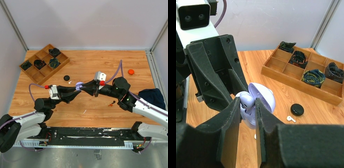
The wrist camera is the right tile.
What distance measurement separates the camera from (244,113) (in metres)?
0.156

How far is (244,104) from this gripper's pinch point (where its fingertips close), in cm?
1.1

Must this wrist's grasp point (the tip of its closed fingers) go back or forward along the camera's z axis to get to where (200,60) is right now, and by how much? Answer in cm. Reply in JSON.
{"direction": "forward", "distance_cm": 3.2}

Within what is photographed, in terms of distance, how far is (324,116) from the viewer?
0.526 m

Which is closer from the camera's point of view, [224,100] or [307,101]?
[224,100]

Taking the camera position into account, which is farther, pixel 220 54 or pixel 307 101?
pixel 307 101

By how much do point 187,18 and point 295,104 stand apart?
44.5 cm

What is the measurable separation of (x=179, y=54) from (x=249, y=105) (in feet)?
0.733

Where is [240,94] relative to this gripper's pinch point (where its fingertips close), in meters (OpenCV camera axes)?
(-0.010, -0.006, 0.016)

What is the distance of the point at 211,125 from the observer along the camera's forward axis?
0.245 ft

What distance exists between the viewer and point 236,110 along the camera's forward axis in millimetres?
116

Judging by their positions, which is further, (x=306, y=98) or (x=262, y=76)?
(x=262, y=76)

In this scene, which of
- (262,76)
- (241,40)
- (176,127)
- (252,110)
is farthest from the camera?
(241,40)

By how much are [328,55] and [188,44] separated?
0.801 meters

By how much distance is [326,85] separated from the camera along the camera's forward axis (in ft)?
2.040

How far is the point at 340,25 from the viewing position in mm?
701

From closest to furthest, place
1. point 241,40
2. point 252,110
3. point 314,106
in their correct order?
point 252,110
point 314,106
point 241,40

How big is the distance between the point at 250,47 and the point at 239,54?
0.097 meters

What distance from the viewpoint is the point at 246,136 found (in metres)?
0.426

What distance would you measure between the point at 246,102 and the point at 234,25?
591mm

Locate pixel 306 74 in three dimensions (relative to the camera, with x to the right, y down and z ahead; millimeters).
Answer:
(202, -42, 600)

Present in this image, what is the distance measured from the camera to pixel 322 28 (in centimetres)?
79.4

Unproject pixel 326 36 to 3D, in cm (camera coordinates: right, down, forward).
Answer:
(38.4, -27.2, 79.6)

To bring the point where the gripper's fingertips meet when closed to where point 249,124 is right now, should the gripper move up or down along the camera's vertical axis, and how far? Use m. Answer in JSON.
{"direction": "down", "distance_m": 0.028}

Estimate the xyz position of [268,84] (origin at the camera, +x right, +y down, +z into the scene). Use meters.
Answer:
(0.035, 0.001, 0.596)

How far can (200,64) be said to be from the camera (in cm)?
18.0

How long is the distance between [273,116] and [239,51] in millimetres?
715
